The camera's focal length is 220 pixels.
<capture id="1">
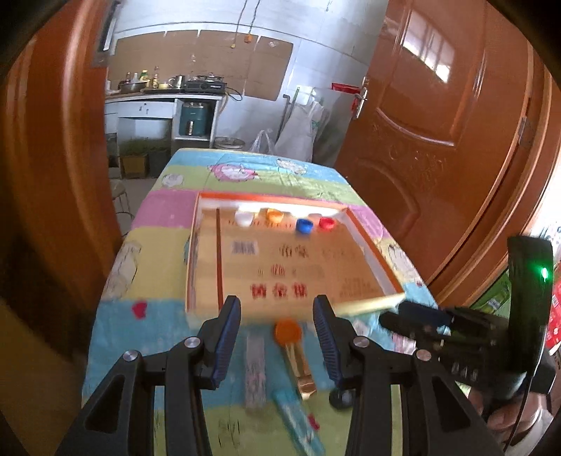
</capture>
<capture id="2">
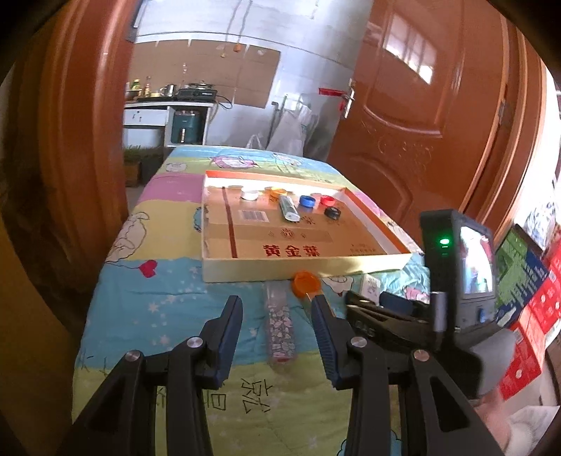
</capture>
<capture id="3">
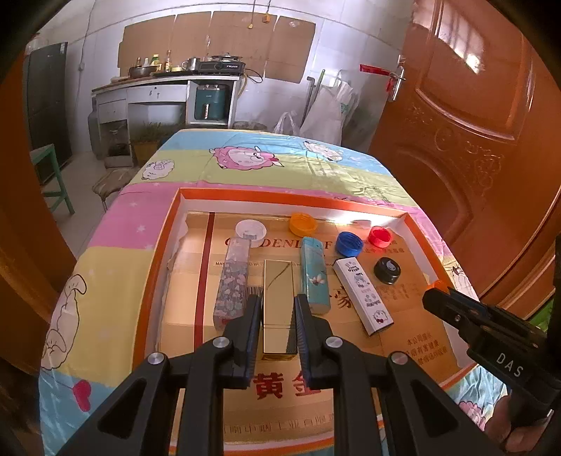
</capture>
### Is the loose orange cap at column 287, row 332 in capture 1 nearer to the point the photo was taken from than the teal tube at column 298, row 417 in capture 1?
No.

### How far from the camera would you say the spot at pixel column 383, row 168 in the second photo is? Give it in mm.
788 mm.

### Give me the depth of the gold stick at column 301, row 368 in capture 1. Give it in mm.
189 mm.

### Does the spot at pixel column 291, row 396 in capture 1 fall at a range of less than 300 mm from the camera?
Yes.

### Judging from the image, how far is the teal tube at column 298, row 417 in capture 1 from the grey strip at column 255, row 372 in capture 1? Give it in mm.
63 mm.

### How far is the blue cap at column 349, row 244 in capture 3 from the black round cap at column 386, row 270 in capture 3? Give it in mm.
49 mm.

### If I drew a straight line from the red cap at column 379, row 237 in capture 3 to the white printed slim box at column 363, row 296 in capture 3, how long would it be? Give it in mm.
114 mm.

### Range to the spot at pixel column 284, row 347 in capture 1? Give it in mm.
208 mm.

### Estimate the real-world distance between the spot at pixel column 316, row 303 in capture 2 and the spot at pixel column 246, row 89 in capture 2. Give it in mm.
2211 mm.

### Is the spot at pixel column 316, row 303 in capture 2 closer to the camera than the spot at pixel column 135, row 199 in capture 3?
Yes.

